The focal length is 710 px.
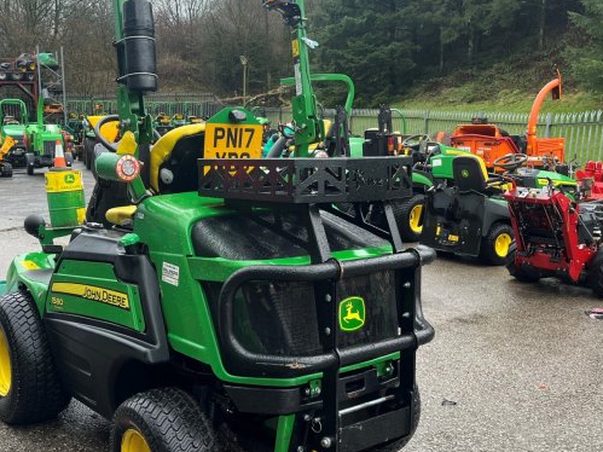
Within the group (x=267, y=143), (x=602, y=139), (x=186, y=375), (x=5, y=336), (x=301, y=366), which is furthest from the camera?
(x=602, y=139)

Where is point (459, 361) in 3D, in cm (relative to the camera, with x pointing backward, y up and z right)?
(-490, -93, 108)

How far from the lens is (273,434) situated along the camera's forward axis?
2.82 m

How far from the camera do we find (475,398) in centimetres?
425

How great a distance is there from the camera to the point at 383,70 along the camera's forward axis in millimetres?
29906

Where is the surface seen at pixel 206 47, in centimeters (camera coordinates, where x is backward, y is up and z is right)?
(-4092, 1030, -555)

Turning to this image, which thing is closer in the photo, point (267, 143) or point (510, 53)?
point (267, 143)

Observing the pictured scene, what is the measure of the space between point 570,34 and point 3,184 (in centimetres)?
2318

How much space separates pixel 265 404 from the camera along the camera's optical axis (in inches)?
98.4

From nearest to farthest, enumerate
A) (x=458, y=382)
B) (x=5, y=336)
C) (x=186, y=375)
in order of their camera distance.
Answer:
(x=186, y=375) → (x=5, y=336) → (x=458, y=382)

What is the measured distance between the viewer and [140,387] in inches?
121

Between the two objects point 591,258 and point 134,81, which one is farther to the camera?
point 591,258

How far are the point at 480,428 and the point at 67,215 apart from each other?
9.01 ft

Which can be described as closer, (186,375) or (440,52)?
(186,375)

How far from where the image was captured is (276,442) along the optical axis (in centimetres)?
265

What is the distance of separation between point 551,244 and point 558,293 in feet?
1.61

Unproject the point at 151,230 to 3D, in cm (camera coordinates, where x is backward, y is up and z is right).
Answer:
(-290, -2, -62)

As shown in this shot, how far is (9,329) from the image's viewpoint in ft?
11.4

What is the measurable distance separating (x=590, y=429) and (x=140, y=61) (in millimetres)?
3005

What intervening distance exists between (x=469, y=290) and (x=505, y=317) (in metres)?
0.97

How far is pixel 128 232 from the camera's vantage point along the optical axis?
10.8ft

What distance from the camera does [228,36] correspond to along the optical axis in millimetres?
39868

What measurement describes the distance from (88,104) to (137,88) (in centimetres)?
3353
